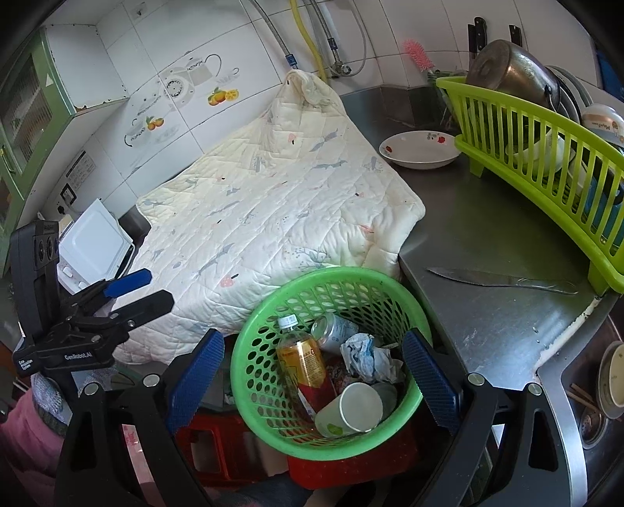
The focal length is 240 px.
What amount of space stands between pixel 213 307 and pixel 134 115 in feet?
2.347

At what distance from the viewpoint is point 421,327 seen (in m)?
0.256

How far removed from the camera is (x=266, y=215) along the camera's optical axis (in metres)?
0.466

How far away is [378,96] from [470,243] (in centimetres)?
63.9

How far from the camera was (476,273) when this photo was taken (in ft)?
0.777

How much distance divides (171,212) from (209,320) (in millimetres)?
535

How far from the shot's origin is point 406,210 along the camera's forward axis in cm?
30.5

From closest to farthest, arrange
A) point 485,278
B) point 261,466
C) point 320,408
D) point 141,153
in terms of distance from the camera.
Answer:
point 485,278 → point 320,408 → point 141,153 → point 261,466

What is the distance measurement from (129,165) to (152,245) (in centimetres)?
33.5

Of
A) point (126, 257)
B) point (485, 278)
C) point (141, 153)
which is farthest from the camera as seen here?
point (126, 257)

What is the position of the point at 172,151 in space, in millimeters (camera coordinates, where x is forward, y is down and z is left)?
(644, -383, 470)

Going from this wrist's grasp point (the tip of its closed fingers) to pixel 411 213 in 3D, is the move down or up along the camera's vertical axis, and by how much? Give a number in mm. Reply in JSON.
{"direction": "up", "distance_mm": 106}

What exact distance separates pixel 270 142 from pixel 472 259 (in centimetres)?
57.1

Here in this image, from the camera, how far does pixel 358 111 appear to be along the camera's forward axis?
2.165 ft

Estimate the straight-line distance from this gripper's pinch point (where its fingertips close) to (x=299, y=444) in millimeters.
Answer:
196

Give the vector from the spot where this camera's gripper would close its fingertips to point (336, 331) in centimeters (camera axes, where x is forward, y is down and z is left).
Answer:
(24.4, 6.9, -3.9)

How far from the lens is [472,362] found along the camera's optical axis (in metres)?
0.180

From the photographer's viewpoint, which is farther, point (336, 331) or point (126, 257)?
point (126, 257)

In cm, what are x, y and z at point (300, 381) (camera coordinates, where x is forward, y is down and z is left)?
(33.0, 17.4, 1.7)

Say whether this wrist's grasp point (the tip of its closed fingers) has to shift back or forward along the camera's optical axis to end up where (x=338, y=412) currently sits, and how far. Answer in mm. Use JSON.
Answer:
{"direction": "forward", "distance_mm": 123}

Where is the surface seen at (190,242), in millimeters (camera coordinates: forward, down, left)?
(521, -54, 289)

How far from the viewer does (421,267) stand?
27.5 cm

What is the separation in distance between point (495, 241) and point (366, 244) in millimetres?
189

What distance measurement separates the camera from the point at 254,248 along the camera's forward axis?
40.3 cm

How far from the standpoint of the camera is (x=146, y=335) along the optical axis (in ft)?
1.322

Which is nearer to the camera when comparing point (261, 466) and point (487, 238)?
point (487, 238)

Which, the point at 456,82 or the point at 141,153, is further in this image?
the point at 141,153
